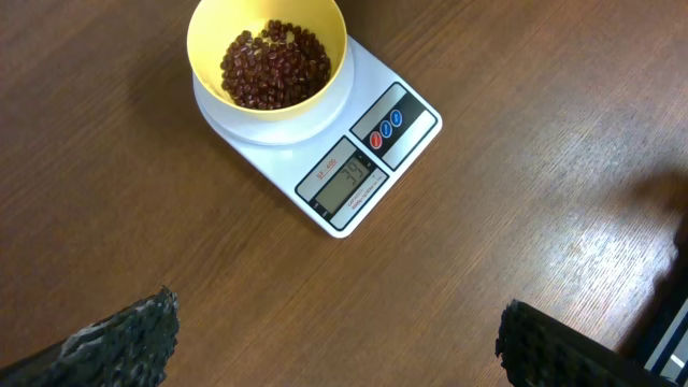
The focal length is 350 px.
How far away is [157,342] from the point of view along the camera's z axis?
0.085 m

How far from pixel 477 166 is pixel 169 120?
300mm

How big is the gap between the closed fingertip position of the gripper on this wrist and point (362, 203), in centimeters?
21.6

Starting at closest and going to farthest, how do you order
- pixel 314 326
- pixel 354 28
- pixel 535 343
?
pixel 535 343 → pixel 314 326 → pixel 354 28

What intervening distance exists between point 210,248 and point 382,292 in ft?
0.519

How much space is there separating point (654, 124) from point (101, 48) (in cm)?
56.7

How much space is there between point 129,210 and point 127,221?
1.1cm

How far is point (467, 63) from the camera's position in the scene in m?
0.360

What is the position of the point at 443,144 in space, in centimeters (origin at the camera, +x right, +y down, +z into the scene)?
(9.6, -4.9, 34.1)

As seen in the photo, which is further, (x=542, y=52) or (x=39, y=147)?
(x=542, y=52)

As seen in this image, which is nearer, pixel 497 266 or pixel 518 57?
pixel 497 266

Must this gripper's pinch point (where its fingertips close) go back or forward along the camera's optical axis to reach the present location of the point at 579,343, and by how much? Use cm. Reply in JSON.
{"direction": "back", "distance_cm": 2.5}

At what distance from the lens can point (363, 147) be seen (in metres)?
0.316

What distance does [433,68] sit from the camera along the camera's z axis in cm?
35.7

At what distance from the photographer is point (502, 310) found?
0.312 meters

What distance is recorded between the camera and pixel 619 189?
34.1 centimetres

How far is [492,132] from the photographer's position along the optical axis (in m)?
0.346

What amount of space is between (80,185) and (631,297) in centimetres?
51.9

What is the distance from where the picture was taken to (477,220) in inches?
12.89

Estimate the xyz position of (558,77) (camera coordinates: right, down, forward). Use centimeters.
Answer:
(22.4, -12.2, 36.2)

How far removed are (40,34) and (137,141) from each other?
15.3cm

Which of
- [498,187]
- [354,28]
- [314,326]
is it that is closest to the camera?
[314,326]

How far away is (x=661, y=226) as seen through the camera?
0.336 meters

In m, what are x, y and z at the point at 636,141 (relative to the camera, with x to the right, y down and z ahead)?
(0.298, -0.054, 0.352)

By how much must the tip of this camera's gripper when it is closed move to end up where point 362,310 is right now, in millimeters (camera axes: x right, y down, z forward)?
(17, 68, 211)

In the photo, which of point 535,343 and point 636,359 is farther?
point 636,359

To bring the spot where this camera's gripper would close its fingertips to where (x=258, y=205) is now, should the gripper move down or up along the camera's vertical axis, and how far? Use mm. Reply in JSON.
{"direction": "up", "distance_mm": 23}
